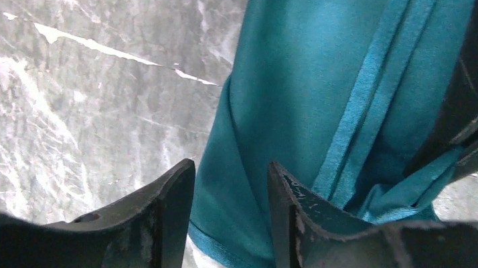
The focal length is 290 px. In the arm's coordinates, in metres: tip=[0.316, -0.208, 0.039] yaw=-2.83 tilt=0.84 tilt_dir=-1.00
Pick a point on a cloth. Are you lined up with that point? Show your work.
Cloth: at (353, 31)
Spot straight below the gripper: (233, 162)
Offset right in the image ≈ 0.059 m
Offset up in the image ≈ 0.068 m
Image right, in the arm's axes = (cos(yaw), sin(yaw)) = (cos(-2.83), sin(-2.83)) = (-0.952, -0.307)
Image up, in the arm's axes = (-sin(yaw), cos(yaw)) = (0.307, -0.952)
Move = offset right * image right + offset up * image up = 0.059 * (-0.952, -0.307) + 0.068 * (0.307, -0.952) = (-0.035, -0.083) m
New position = tip + move = (0.316, -0.208) + (-0.035, -0.083) = (0.281, -0.291) m
Length of the move = sqrt((-0.035)^2 + (-0.083)^2) = 0.090 m
Lined up (within 0.02 m)? 0.090 >= 0.02, so no
